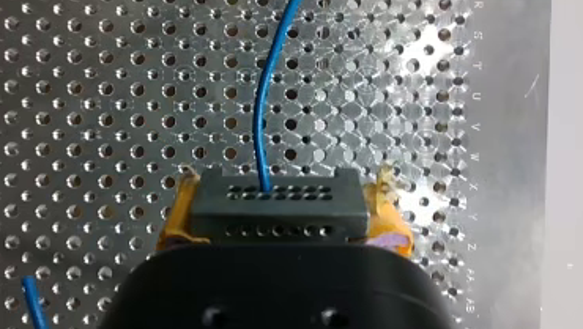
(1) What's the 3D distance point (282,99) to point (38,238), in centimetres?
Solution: About 18.3 centimetres.
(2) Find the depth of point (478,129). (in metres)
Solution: About 0.319 metres.
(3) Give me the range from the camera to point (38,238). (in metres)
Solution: About 0.303 metres.
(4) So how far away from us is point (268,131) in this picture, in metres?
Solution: About 0.310 metres.
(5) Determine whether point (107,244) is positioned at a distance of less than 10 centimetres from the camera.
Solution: Nope.
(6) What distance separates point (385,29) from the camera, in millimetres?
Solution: About 313 millimetres.
